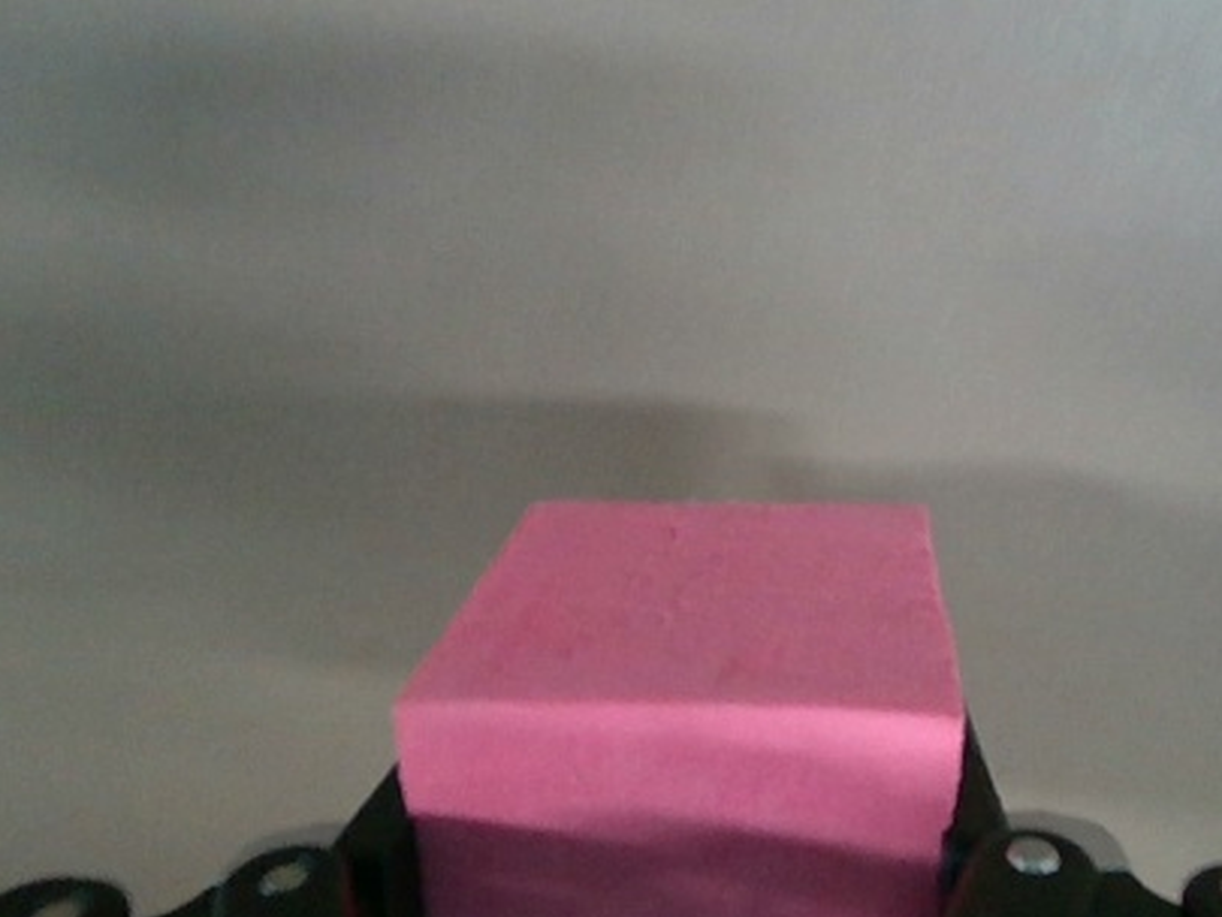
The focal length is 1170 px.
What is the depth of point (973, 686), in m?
0.246
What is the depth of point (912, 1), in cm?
21.4
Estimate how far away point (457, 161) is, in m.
0.223
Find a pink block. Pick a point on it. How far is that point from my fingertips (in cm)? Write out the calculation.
Where the fingertips would meet: pixel (699, 740), depth ≈ 16.4 cm
Pink block: pixel (680, 734), depth ≈ 11.4 cm
Forward = object depth - fingertip depth = 11.4 - 16.4 = -5.0 cm
Right of the fingertips ≈ 0.1 cm
Down from the fingertips ≈ -1.9 cm
Straight-line distance = √(forward² + right² + down²) = √((-5.0)² + 0.1² + (-1.9)²) = 5.3 cm
